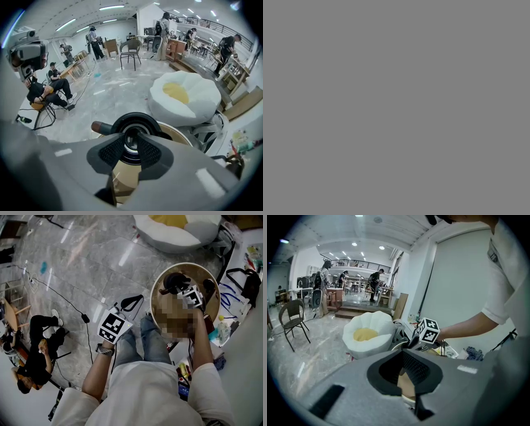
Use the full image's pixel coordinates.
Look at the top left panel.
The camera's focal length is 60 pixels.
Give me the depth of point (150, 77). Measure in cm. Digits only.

126.3

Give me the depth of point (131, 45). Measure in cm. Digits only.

130.7

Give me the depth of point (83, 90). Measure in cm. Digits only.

123.4

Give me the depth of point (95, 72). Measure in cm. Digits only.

168.2

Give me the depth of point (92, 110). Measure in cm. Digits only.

92.6

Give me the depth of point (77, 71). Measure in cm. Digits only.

176.2

